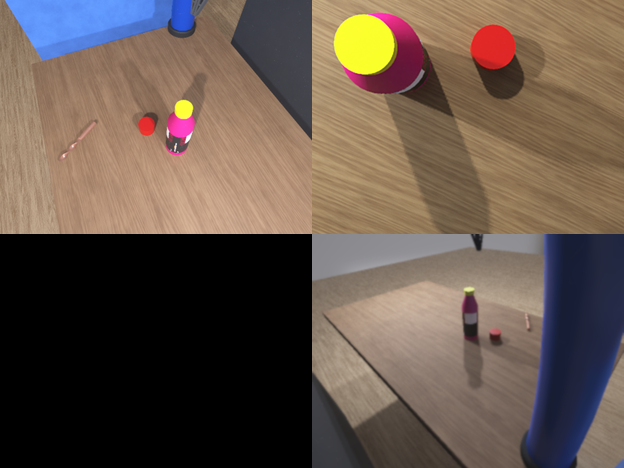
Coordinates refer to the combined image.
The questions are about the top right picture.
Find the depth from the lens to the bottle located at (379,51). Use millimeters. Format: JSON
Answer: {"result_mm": 210}
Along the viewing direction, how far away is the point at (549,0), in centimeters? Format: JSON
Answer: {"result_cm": 37.4}
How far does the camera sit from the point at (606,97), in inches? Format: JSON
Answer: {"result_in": 15.0}
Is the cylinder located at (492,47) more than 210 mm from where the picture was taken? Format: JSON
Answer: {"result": true}
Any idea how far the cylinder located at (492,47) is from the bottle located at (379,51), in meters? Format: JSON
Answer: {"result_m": 0.157}
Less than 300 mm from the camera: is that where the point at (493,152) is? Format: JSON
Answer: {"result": false}
